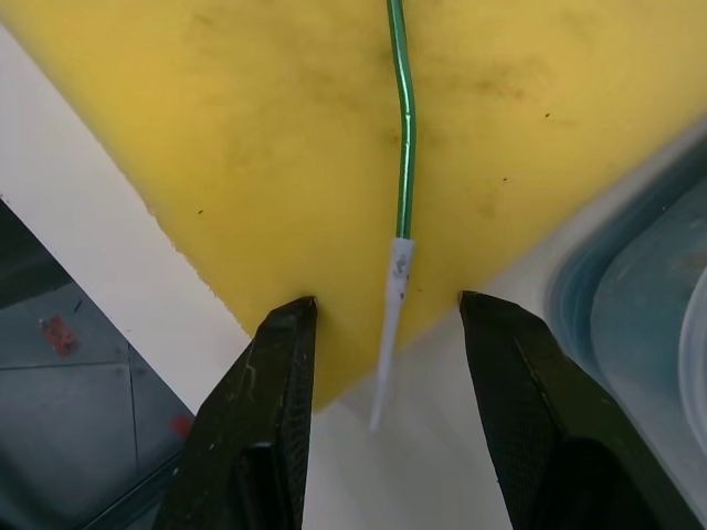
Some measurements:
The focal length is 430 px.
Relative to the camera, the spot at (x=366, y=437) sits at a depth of 105 mm.
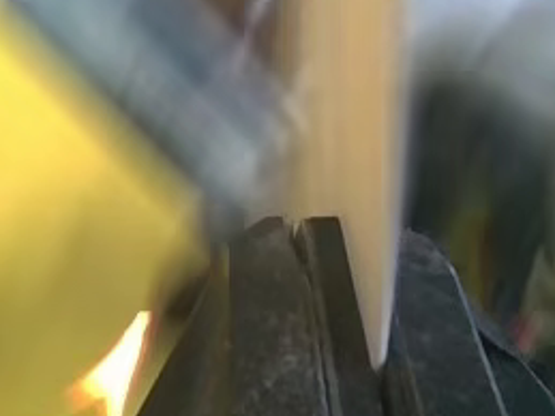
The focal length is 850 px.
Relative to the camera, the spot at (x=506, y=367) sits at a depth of 69 mm.
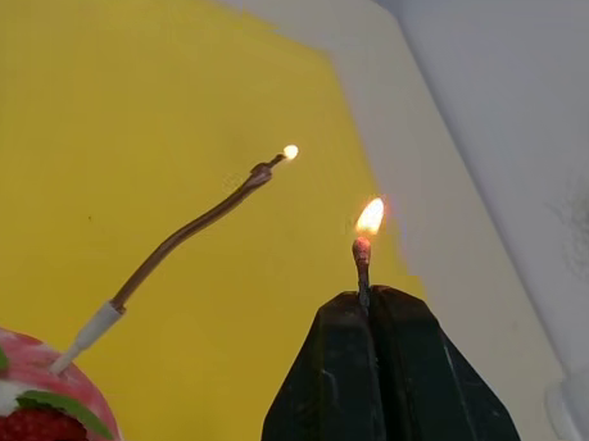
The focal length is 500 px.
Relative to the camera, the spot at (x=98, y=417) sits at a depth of 131 mm.
